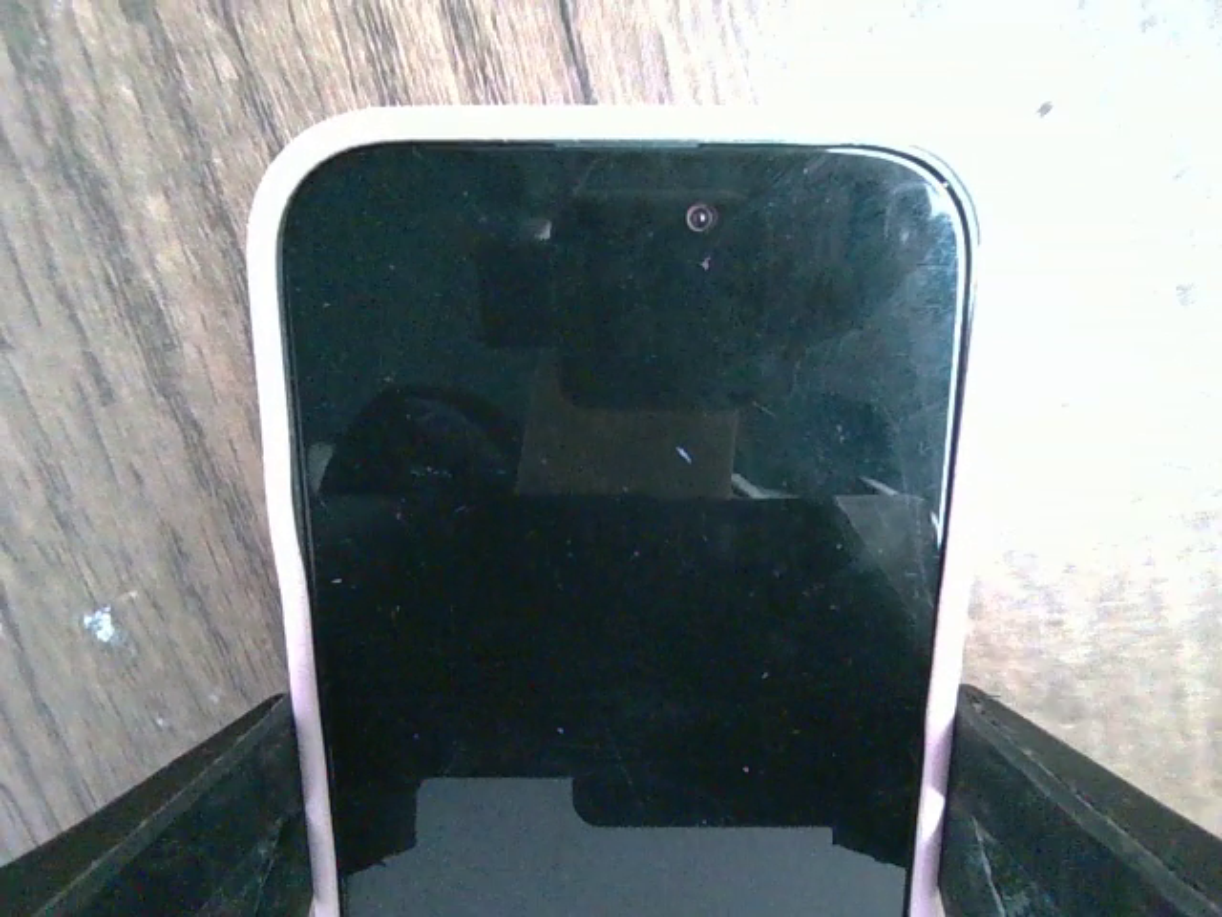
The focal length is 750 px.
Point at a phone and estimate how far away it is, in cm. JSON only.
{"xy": [613, 373], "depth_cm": 7.7}
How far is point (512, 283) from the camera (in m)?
0.075
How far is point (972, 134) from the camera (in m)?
0.088
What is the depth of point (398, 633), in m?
0.082
